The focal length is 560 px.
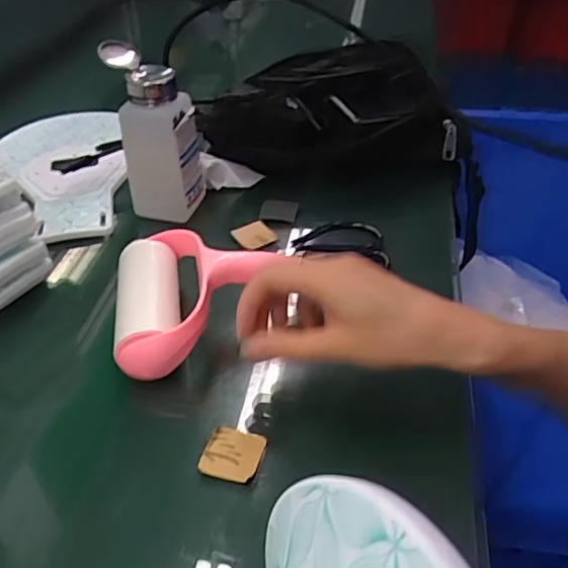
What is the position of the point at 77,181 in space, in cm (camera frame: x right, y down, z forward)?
(-20.3, -10.1, 55.3)

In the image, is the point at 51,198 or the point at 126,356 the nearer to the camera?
the point at 126,356

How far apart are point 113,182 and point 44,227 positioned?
0.273 ft

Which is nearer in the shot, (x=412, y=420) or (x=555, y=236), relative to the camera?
(x=412, y=420)

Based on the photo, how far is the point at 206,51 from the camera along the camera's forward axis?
1.39 m

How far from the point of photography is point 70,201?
529 millimetres

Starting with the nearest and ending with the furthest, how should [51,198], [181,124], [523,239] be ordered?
[181,124]
[51,198]
[523,239]

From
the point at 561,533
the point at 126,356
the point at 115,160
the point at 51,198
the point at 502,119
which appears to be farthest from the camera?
the point at 502,119

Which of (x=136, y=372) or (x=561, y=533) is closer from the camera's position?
(x=136, y=372)

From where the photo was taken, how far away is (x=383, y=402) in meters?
0.38

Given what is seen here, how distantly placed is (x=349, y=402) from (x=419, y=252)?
320mm

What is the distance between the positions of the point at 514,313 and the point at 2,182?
70.5cm

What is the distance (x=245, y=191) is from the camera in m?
0.56

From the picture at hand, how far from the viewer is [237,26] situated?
130.2cm

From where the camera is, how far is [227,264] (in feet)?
1.27

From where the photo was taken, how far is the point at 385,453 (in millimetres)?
377

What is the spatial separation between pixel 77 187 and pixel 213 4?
81.2 cm

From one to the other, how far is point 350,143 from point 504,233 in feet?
1.61

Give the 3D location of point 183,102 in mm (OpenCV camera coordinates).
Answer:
(-83, -151, 469)

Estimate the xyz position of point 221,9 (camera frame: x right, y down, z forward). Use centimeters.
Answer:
(-13.5, -58.9, 121.0)

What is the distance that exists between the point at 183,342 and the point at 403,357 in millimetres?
140

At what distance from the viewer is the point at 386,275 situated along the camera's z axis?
0.32 metres

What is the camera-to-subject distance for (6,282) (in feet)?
1.37
